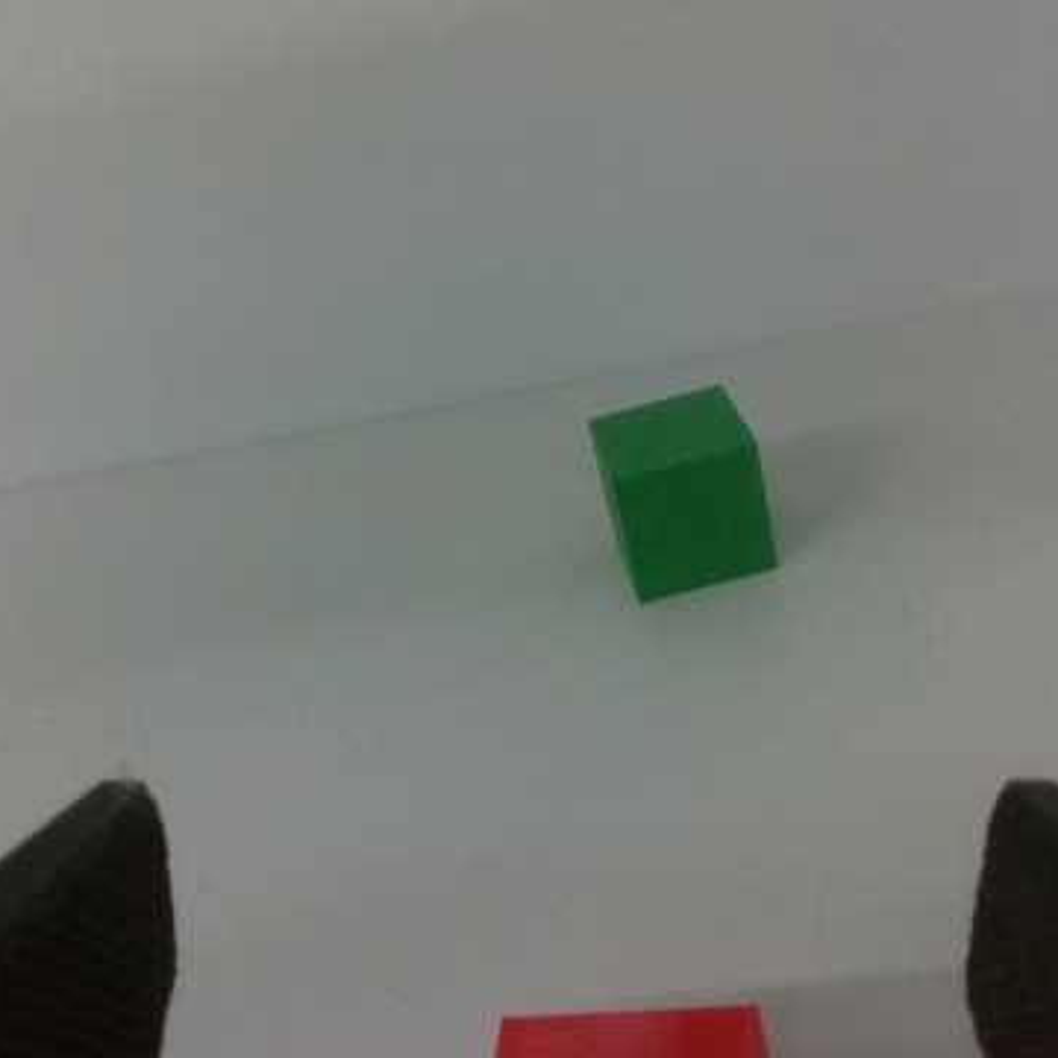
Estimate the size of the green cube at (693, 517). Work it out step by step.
Physical span ≈ 6.6 cm
Edge pixels: (662, 400), (711, 584)
Span in pixels = √((711 - 662)² + (584 - 400)²) = 190 px
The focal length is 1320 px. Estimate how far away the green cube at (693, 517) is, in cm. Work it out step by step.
Distance from the camera = focal length · physical span / span in pixels = 1320 · 6.6 / 190 = 45.9 cm
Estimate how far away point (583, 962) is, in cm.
32.7
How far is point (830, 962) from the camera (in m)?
0.309
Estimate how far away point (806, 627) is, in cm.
42.4
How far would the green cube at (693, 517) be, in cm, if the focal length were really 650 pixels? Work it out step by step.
Distance from the camera = focal length · physical span / span in pixels = 650 · 6.6 / 190 = 22.6 cm
